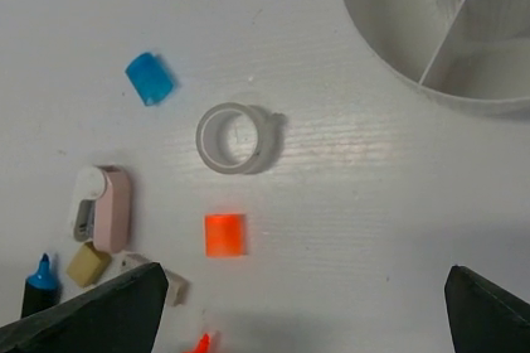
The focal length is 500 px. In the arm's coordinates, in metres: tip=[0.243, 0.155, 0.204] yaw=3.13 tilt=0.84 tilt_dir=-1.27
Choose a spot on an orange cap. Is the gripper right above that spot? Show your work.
Orange cap: pixel (223, 227)
Going straight down, the gripper lands at: (408, 222)
Error right in the picture: about -0.133 m
Error up in the picture: about -0.008 m
Picture right, in the arm's axes = (cos(yaw), sin(yaw)) = (cos(3.13), sin(3.13)) = (-1.000, 0.012)
Picture up, in the arm's axes = (-sin(yaw), cos(yaw)) = (-0.012, -1.000)
Move = error right * picture right + error up * picture up = -0.133 * (-1.000, 0.012) + (-0.008) * (-0.012, -1.000) = (0.133, 0.006) m
Target = tip + move = (0.243, 0.155) + (0.133, 0.006) = (0.376, 0.161) m
Length of the move = sqrt(0.133^2 + 0.006^2) = 0.133 m
Lined up (within 0.02 m)? 0.133 >= 0.02, so no
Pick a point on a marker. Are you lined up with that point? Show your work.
Marker: pixel (40, 294)
Going straight down, the gripper lands at: (408, 222)
Error right in the picture: about -0.301 m
Error up in the picture: about -0.069 m
Picture right, in the arm's axes = (cos(yaw), sin(yaw)) = (cos(3.13), sin(3.13)) = (-1.000, 0.012)
Picture up, in the arm's axes = (-sin(yaw), cos(yaw)) = (-0.012, -1.000)
Move = error right * picture right + error up * picture up = -0.301 * (-1.000, 0.012) + (-0.069) * (-0.012, -1.000) = (0.302, 0.065) m
Target = tip + move = (0.243, 0.155) + (0.302, 0.065) = (0.545, 0.220) m
Length of the move = sqrt(0.302^2 + 0.065^2) = 0.309 m
Lined up (within 0.02 m)? 0.309 >= 0.02, so no
